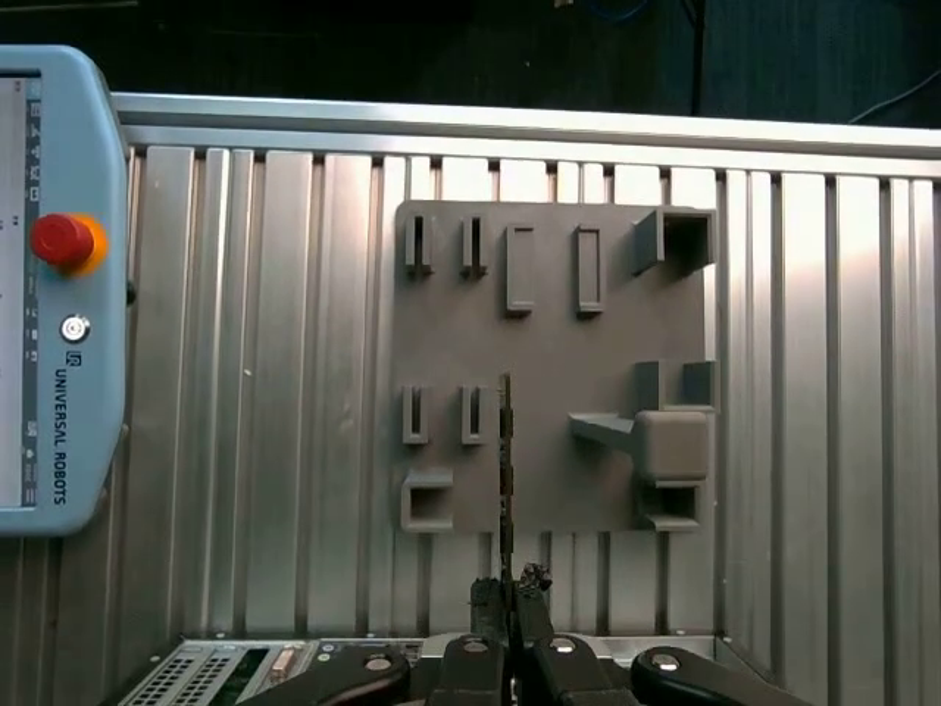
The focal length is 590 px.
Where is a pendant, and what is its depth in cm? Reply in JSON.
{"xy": [96, 163], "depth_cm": 34.2}
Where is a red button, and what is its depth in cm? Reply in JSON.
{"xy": [59, 240], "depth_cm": 32.0}
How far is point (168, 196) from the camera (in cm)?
38.2
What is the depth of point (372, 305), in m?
0.39
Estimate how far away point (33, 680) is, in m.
0.36
